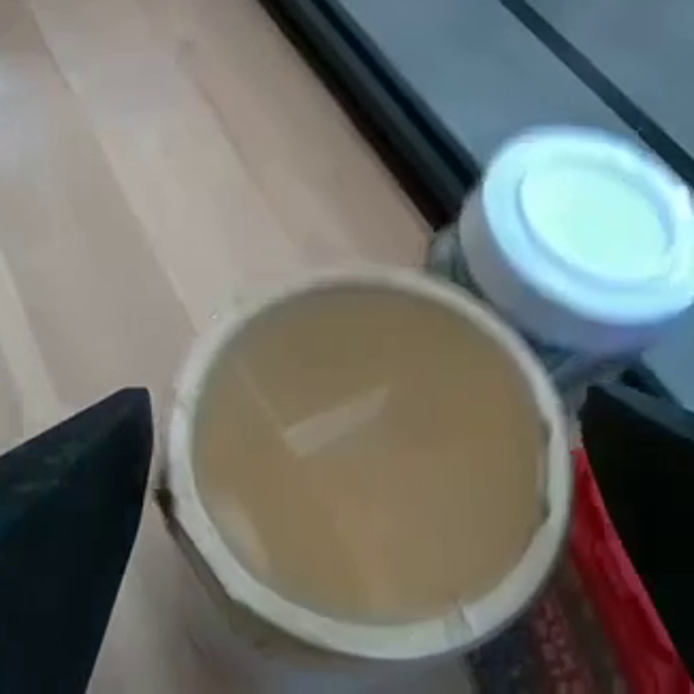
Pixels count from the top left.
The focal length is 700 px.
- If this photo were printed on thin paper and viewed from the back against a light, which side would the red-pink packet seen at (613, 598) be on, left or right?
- Left.
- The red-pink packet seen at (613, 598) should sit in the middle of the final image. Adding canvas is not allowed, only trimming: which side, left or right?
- Left.
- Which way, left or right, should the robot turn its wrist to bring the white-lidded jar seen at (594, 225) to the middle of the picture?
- Right.
